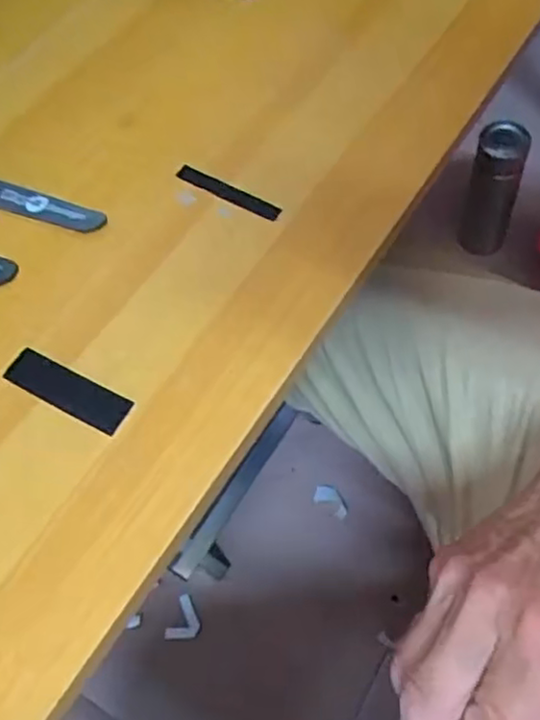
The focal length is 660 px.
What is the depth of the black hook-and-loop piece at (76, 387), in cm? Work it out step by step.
Opposite edges: (12, 361), (124, 419)
Real size ≈ 6.1 cm
Size in pixels = √((124 − 12)² + (419 − 361)²) = 126 px
Depth = focal length × real size ÷ size in pixels = 660 × 6.1 ÷ 126 = 32.0 cm
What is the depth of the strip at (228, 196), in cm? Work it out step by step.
Opposite edges: (178, 170), (279, 216)
Real size ≈ 6.3 cm
Size in pixels = √((279 − 178)² + (216 − 170)²) = 111 px
Depth = focal length × real size ÷ size in pixels = 660 × 6.3 ÷ 111 = 37.5 cm
